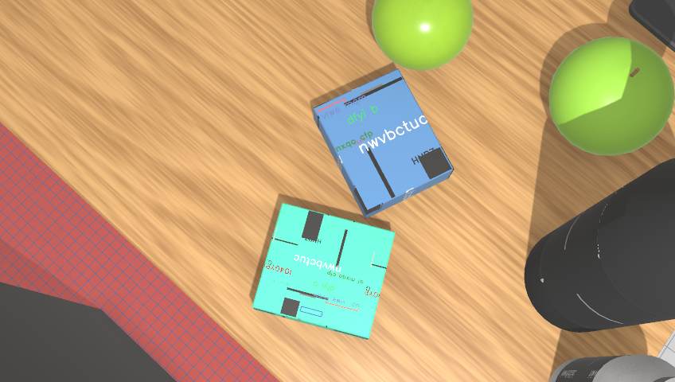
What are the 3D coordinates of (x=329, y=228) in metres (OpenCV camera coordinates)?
(-0.005, 0.026, 0.509)

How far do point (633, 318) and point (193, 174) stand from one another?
316 mm

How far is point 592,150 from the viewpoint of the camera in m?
0.517

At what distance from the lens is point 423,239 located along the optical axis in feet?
1.759

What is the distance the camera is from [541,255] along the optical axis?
0.491 meters

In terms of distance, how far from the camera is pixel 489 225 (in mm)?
539

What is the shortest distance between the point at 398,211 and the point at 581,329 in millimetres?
151

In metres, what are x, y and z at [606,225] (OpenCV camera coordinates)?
(0.137, 0.018, 0.375)

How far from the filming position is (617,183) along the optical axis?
548mm

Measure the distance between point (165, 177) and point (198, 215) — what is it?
1.50 inches

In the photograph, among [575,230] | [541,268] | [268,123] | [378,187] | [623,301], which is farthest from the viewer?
[268,123]

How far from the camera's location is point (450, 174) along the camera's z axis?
1.755ft

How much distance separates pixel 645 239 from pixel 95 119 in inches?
15.68

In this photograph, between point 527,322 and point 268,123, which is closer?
point 527,322

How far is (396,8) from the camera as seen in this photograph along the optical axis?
1.678 ft

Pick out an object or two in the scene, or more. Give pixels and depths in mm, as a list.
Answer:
- box (324, 270): 502 mm

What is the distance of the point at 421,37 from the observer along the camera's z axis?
1.674 ft

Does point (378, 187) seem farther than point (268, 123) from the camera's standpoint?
No
